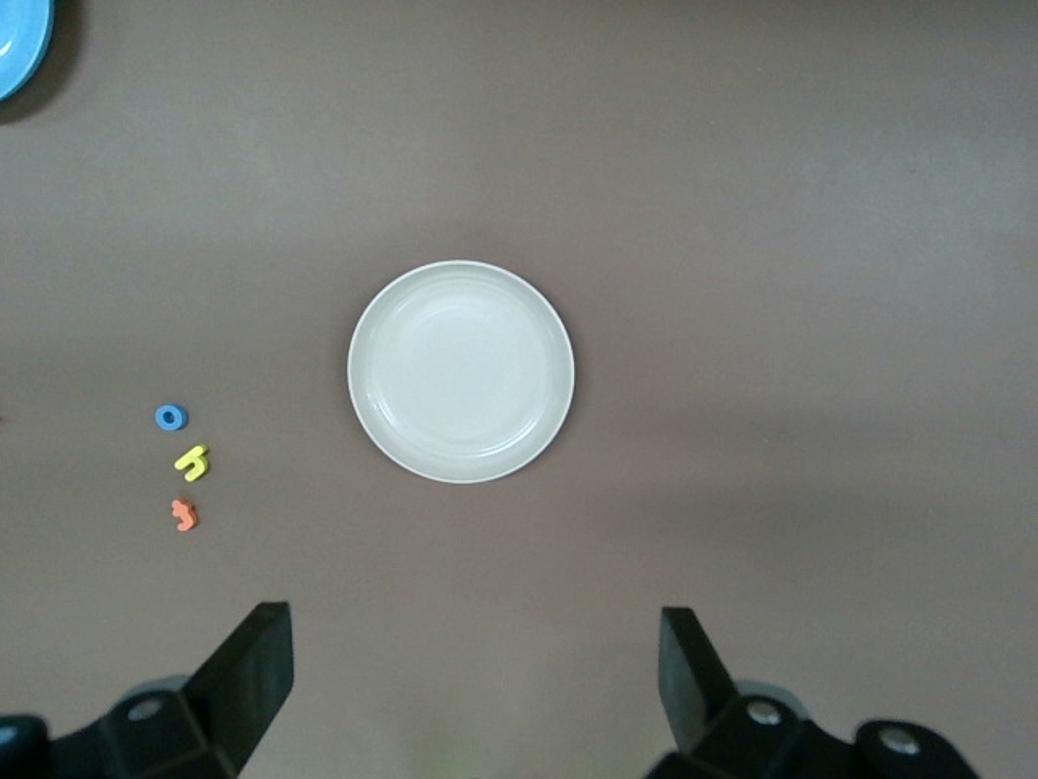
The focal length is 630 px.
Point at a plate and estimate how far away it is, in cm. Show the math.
Position in the image: (459, 369)
Endpoints: (352, 399), (570, 344)
Size in pixels = √((570 - 352)² + (399 - 344)²) = 225 px
True size ≈ 20.0 cm
Depth = focal length × true size / size in pixels = 630 × 20.0 / 225 = 56.0 cm
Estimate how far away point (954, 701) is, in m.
0.63
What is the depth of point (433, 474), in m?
0.58
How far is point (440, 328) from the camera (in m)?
0.56
